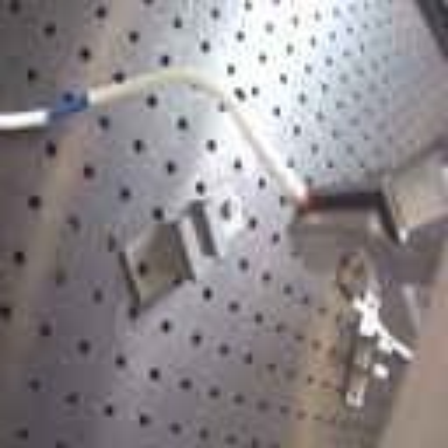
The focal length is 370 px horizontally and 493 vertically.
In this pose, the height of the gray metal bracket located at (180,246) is 2.8 centimeters.
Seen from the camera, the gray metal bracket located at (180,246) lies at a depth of 21.6 centimeters.
